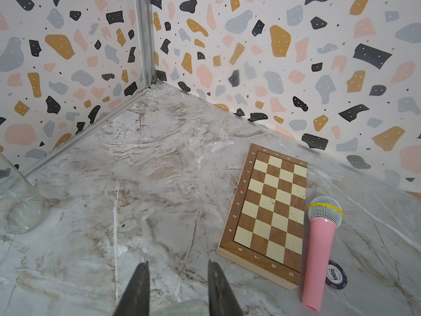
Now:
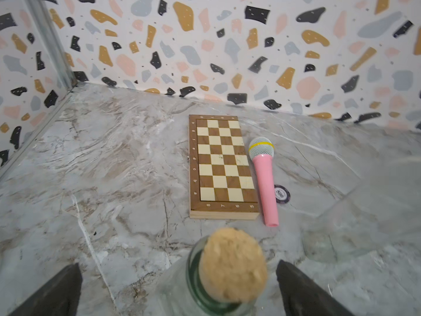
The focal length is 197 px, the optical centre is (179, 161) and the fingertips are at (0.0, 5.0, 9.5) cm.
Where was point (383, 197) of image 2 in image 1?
out of view
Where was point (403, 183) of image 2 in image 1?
out of view
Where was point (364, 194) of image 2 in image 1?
out of view
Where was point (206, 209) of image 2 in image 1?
[236, 253]
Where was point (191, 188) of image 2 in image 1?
[228, 223]
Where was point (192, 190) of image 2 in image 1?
[228, 225]
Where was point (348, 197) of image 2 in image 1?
out of view
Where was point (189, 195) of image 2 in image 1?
[223, 229]
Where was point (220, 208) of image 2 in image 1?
[252, 259]
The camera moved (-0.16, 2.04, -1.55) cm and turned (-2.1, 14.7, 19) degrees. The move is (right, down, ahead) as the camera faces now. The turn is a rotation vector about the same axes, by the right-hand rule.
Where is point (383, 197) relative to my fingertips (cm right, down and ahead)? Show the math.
Same point in image 1: out of view, so can't triangulate
Depth ≈ 21.0 cm
Right of the camera ≈ 21.9 cm
Down from the camera ≈ 3.5 cm
Offset = (right, down, depth) − fingertips = (21.9, 3.5, 21.0) − (0.0, 5.0, 9.5) = (21.9, -1.5, 11.5) cm
Would closing now pinch that exact spot? no
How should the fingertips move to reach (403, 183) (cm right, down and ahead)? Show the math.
Same point in image 1: out of view, so can't triangulate
Depth ≈ 19.4 cm
Right of the camera ≈ 22.2 cm
Down from the camera ≈ 2.0 cm
Offset = (right, down, depth) − fingertips = (22.2, 2.0, 19.4) − (0.0, 5.0, 9.5) = (22.2, -3.0, 9.9) cm
Would closing now pinch that exact spot? no
